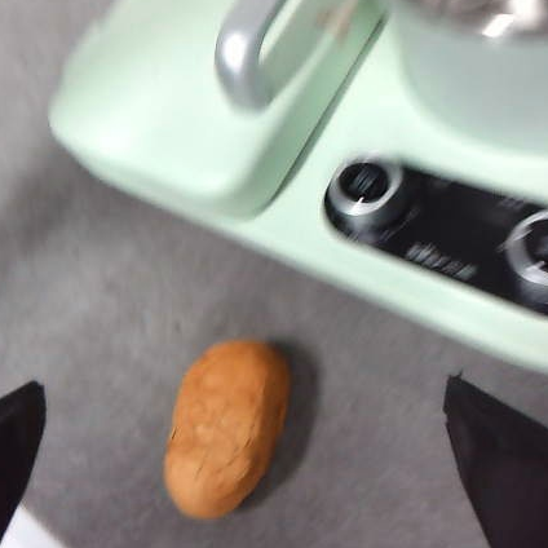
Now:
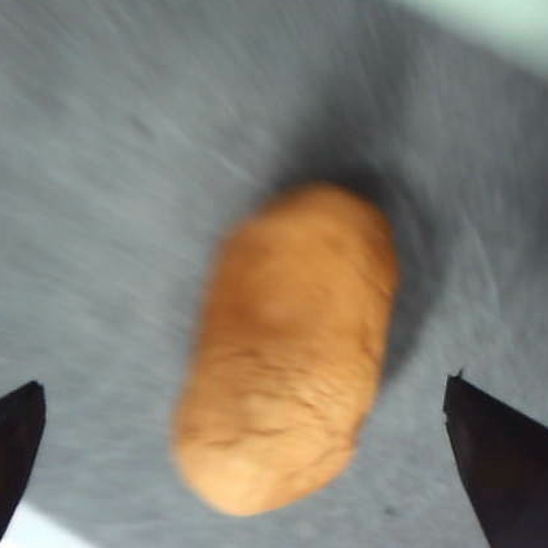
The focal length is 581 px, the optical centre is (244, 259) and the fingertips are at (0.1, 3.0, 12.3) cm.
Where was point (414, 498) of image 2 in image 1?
[313, 545]
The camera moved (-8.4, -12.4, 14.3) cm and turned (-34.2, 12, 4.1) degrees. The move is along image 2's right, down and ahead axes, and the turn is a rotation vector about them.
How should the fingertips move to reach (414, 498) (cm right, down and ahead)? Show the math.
Match in image 1: (313, 545)
Lens distortion: small
Without the rotation = (313, 545) rotated by (34.2, -12, -4.1) degrees = (193, 175)
Disparity in y = 175 - 498 = -323 px
Pixels from centre = 175 - 259 = -84 px
Depth = (focal length * move down - pixels from centre * move ahead) / disparity = (581 * (-12.4) - (-84) * 14.3) / (-323) = (-7204.4 - (-1201.2)) / (-323) = -6003.2 / (-323) = 18.6 cm
Right of the camera = (x - centre x) * depth / focal length = (414 - 244) * 18.6 / 581 = 5.4 cm
Down from the camera = (y - centre y) * depth / focal length = (498 - 259) * 18.6 / 581 = 7.7 cm
From the fingertips = (right, down, depth) - fingertips = (5.4, 7.7, 18.6) - (0.1, 3.0, 12.3) = (5.3, 4.7, 6.3) cm
If I closed now, would that point be between the fingertips? no
